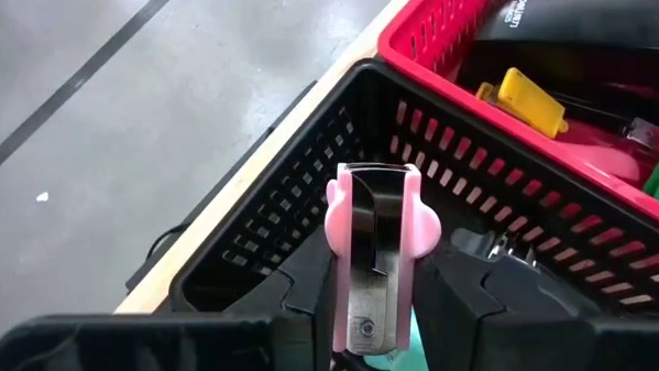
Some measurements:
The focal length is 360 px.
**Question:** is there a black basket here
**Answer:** Yes

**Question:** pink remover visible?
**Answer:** Yes

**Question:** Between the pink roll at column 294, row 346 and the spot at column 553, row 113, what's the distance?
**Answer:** I can't see the pink roll here.

